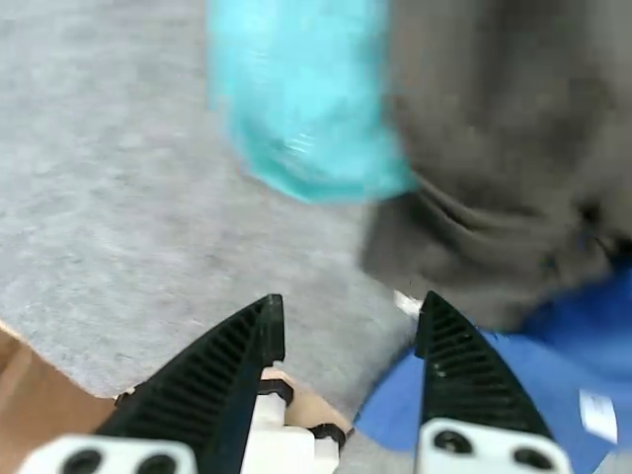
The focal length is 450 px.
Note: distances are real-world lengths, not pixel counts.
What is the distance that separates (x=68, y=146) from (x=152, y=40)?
5.5 cm

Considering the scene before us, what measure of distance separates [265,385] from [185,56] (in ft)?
0.577

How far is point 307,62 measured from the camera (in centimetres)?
14.1

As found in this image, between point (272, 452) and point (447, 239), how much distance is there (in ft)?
0.501

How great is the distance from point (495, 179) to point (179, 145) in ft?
0.371

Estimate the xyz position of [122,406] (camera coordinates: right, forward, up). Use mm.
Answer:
(-35, 86, -33)

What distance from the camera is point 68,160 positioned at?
0.576 feet

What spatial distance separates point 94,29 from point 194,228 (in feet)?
0.270

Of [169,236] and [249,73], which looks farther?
[169,236]

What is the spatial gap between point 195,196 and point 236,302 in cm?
6.1

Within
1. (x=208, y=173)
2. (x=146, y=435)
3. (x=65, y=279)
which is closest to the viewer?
(x=146, y=435)

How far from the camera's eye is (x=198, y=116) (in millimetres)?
165

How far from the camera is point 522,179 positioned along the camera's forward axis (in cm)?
13.8

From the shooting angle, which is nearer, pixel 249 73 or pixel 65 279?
pixel 249 73

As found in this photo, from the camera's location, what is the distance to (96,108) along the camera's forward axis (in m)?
0.163

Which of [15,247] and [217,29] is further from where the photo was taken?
[15,247]

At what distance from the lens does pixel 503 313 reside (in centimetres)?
17.6

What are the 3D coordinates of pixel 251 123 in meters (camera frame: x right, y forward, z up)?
(-0.018, 0.155, 0.038)

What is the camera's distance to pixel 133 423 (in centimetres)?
8.2

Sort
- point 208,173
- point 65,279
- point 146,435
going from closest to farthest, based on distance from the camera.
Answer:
point 146,435
point 208,173
point 65,279

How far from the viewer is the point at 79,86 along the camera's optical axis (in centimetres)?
15.9

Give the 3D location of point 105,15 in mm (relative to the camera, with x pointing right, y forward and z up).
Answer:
(-65, 146, 71)

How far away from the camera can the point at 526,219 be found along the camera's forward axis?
5.64 inches
